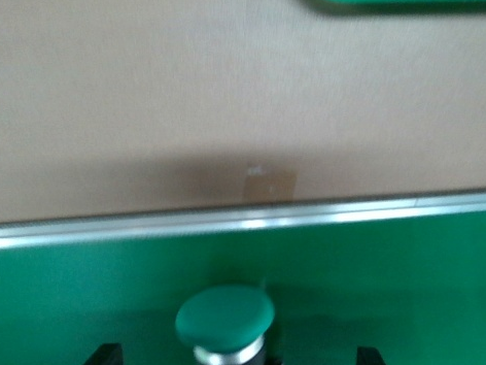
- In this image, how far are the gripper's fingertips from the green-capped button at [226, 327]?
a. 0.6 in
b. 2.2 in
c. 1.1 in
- a. 0.6 in
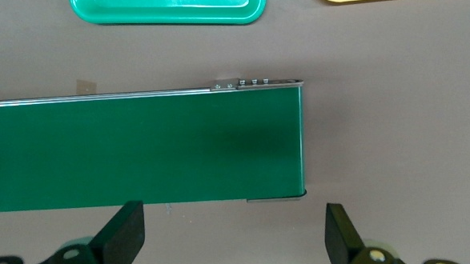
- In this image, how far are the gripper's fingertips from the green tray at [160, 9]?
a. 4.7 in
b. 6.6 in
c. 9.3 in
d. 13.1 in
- d. 13.1 in
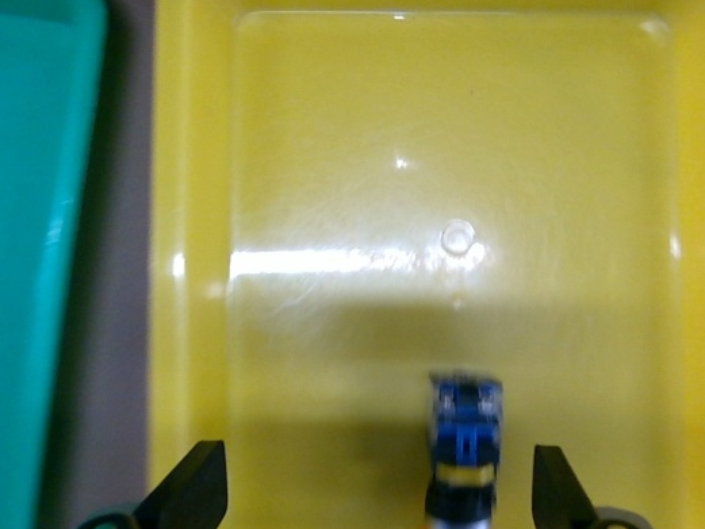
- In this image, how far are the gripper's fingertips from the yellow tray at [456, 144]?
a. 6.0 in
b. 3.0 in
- a. 6.0 in
